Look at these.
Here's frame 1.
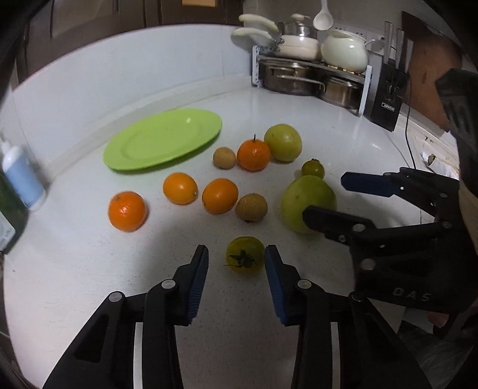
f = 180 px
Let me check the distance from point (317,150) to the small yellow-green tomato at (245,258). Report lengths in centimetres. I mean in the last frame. They're about 22.5 cm apart.
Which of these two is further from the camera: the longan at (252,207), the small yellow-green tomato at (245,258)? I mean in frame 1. It's the longan.
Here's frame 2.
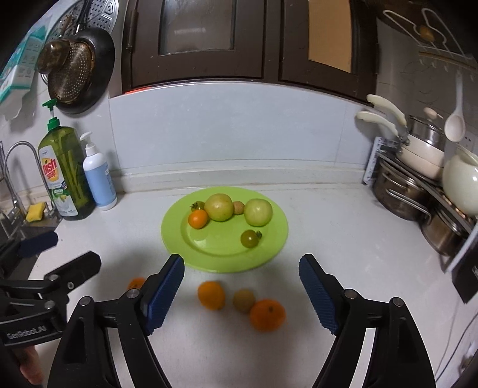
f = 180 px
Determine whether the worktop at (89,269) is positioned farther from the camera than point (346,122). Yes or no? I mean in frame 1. no
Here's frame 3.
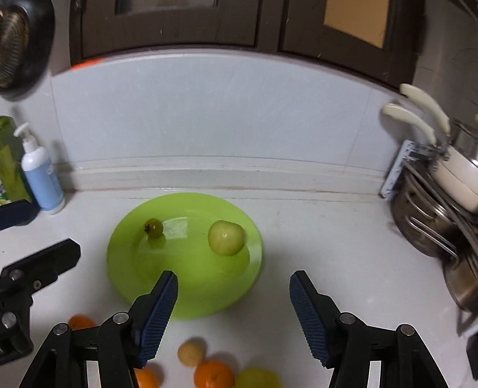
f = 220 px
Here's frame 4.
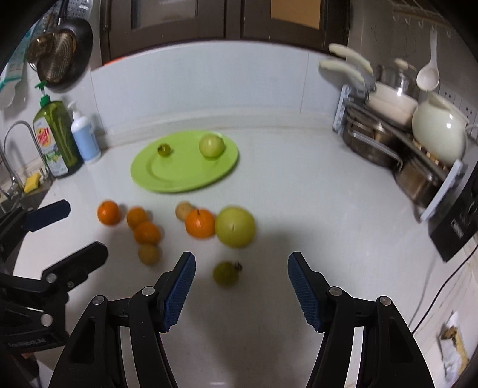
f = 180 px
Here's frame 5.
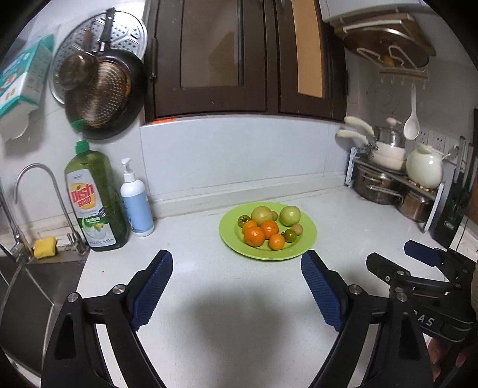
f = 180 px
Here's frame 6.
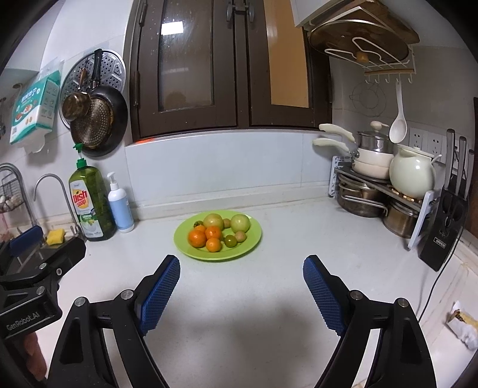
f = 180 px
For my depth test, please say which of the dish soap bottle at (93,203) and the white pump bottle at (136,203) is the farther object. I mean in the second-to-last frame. Farther: the white pump bottle
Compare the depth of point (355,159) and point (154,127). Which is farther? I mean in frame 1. Point (154,127) is further.
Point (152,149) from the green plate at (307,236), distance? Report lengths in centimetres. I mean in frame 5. I get 41.9 cm.
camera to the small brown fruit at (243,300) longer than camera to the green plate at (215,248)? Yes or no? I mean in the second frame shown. no
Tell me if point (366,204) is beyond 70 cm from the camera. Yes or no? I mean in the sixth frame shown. no
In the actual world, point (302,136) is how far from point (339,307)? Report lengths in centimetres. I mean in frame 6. About 61.3 cm apart.
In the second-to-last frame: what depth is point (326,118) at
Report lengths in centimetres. Somewhere near 60.7 cm.
